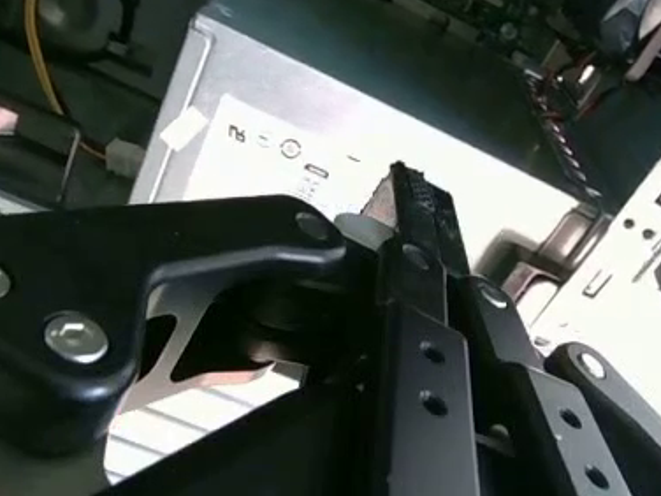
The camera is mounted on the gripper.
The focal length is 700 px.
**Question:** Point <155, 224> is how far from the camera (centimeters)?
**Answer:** About 9.7 centimeters from the camera.

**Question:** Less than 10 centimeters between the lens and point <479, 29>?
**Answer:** no

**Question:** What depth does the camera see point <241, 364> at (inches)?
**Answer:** 4.3 inches.

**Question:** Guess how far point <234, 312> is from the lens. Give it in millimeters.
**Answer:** 108 millimeters from the camera.

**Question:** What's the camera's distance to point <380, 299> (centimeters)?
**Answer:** I'd say 10.4 centimeters.

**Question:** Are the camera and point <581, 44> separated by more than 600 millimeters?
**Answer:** no

